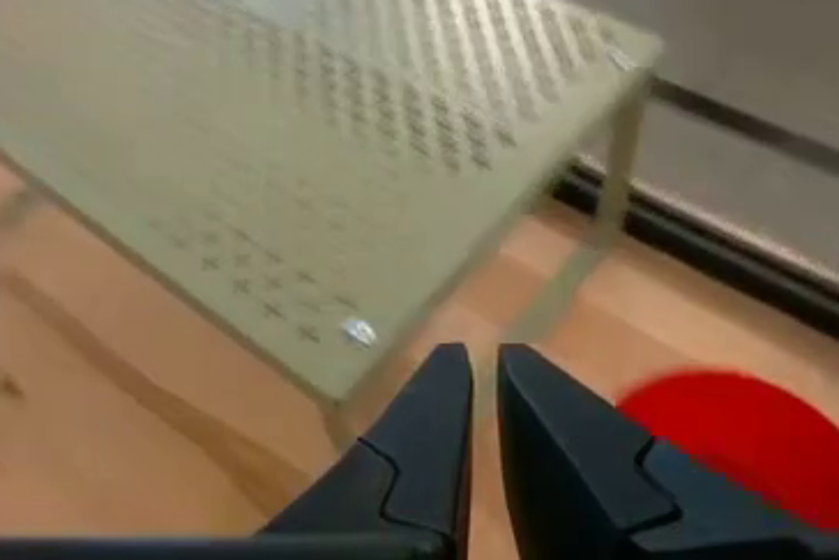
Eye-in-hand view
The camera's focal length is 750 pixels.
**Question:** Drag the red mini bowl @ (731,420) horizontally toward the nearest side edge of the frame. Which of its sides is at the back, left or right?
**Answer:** left

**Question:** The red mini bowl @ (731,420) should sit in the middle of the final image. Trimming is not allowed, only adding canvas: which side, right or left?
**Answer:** right

